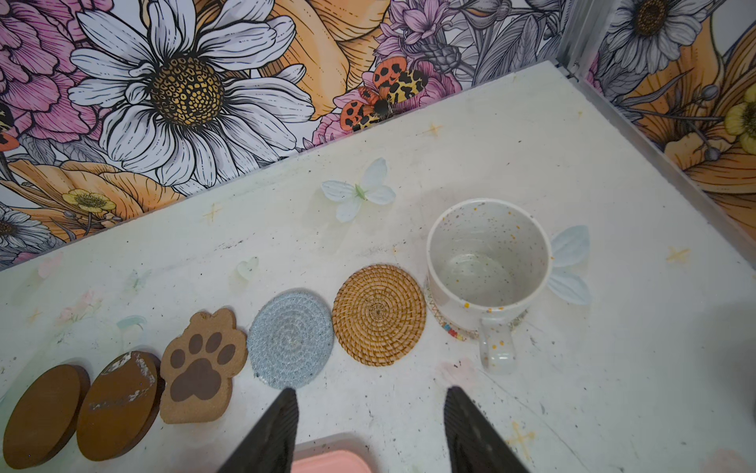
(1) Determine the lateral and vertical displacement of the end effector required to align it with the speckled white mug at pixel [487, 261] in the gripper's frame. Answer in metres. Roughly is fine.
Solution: Right by 0.12 metres / down by 0.05 metres.
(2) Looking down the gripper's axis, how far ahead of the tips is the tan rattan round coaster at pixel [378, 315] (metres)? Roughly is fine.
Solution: 0.17 metres.
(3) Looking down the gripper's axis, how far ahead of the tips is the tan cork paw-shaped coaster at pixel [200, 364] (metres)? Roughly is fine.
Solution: 0.16 metres.
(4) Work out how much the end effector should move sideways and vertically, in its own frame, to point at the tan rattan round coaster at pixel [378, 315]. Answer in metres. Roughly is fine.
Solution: Right by 0.01 metres / down by 0.11 metres.
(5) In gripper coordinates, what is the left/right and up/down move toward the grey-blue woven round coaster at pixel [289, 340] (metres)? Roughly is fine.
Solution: Left by 0.10 metres / down by 0.14 metres.
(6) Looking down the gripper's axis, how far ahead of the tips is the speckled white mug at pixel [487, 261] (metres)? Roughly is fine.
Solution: 0.19 metres.
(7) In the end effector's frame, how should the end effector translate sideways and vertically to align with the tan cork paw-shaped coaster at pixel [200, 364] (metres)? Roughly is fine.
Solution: Left by 0.21 metres / down by 0.17 metres.
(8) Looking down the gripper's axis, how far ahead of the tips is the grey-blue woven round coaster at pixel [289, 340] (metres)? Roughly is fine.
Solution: 0.17 metres.
